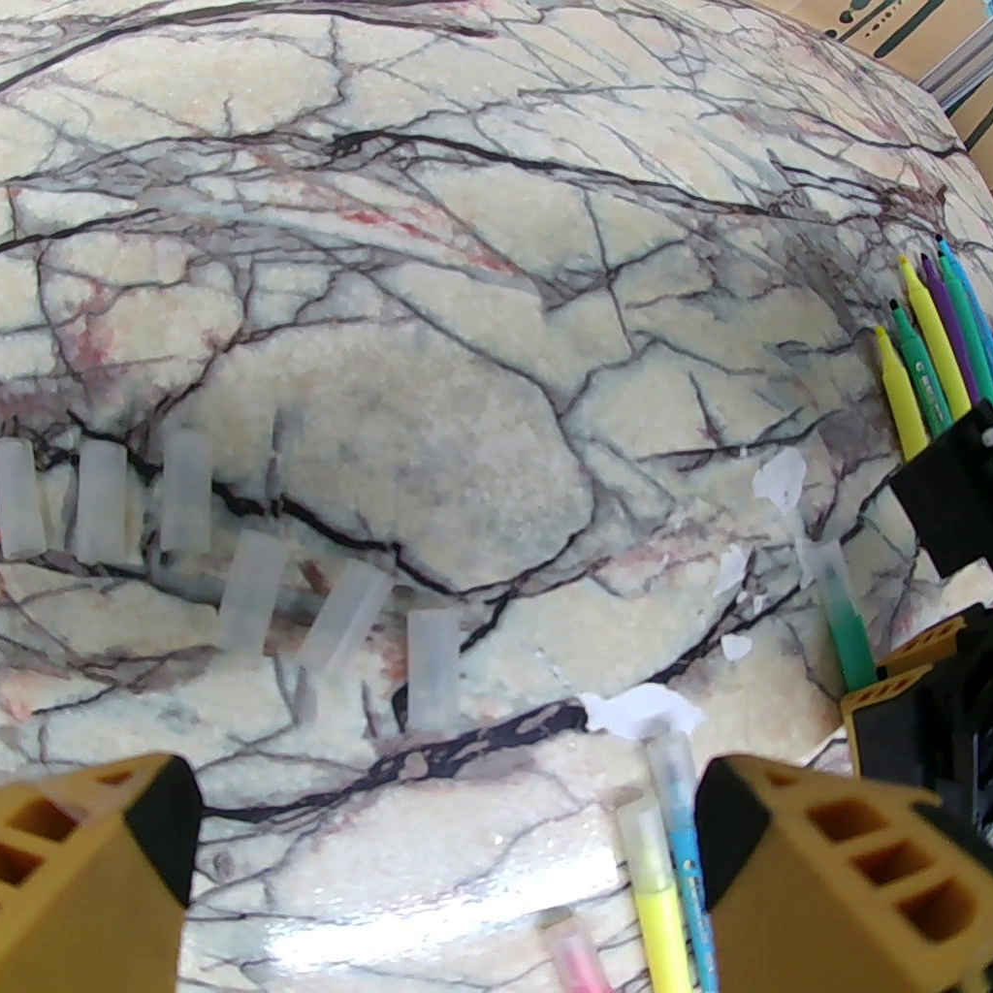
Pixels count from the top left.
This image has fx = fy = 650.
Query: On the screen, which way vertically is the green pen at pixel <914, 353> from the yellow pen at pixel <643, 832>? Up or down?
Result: Up
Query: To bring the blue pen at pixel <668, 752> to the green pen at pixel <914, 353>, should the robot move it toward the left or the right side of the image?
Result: Right
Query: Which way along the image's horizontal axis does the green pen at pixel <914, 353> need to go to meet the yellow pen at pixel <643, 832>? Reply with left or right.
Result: Left
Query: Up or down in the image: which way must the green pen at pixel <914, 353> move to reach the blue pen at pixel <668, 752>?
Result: Down
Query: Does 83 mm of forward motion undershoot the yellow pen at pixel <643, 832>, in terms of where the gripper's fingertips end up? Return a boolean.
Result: False
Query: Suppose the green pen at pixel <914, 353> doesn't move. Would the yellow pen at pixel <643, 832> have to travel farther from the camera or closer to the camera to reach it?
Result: Farther
